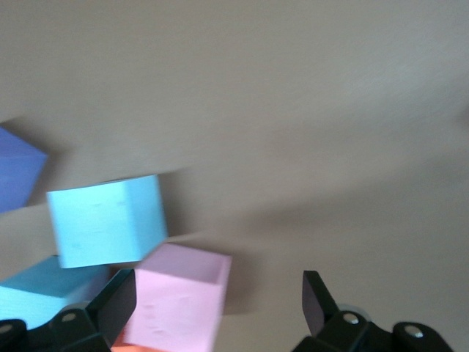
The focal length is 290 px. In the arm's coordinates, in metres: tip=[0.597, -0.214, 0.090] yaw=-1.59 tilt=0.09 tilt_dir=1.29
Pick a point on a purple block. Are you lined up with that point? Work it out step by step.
Purple block: at (22, 161)
Going straight down, the gripper lands at: (235, 240)
Error right in the image: about -0.182 m
Error up in the image: about 0.076 m
Image right, in the arm's axes = (cos(yaw), sin(yaw)) = (cos(-1.59), sin(-1.59)) = (-0.019, -1.000)
Image up, in the arm's axes = (-sin(yaw), cos(yaw)) = (1.000, -0.019)
Move = error right * image right + error up * image up = -0.182 * (-0.019, -1.000) + 0.076 * (1.000, -0.019) = (0.079, 0.181) m
Goal = tip + move = (0.597, -0.214) + (0.079, 0.181) = (0.676, -0.033) m
Length of the move = sqrt(0.079^2 + 0.181^2) = 0.197 m
Lined up (within 0.02 m)? 0.197 >= 0.02, so no
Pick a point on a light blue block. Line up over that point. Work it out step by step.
Light blue block: at (108, 223)
Going straight down, the gripper lands at: (235, 240)
Error right in the image: about -0.087 m
Error up in the image: about 0.029 m
Image right, in the arm's axes = (cos(yaw), sin(yaw)) = (cos(-1.59), sin(-1.59)) = (-0.019, -1.000)
Image up, in the arm's axes = (-sin(yaw), cos(yaw)) = (1.000, -0.019)
Move = error right * image right + error up * image up = -0.087 * (-0.019, -1.000) + 0.029 * (1.000, -0.019) = (0.031, 0.086) m
Goal = tip + move = (0.597, -0.214) + (0.031, 0.086) = (0.628, -0.128) m
Length of the move = sqrt(0.031^2 + 0.086^2) = 0.091 m
Lined up to begin with (within 0.02 m)? 0.091 >= 0.02, so no
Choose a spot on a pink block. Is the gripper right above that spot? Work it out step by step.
Pink block: at (181, 280)
Going straight down, the gripper lands at: (235, 240)
Error right in the image: about -0.034 m
Error up in the image: about -0.014 m
Image right, in the arm's axes = (cos(yaw), sin(yaw)) = (cos(-1.59), sin(-1.59)) = (-0.019, -1.000)
Image up, in the arm's axes = (-sin(yaw), cos(yaw)) = (1.000, -0.019)
Move = error right * image right + error up * image up = -0.034 * (-0.019, -1.000) + (-0.014) * (1.000, -0.019) = (-0.013, 0.034) m
Goal = tip + move = (0.597, -0.214) + (-0.013, 0.034) = (0.584, -0.180) m
Length of the move = sqrt((-0.013)^2 + 0.034^2) = 0.036 m
Lined up (within 0.02 m)? 0.036 >= 0.02, so no
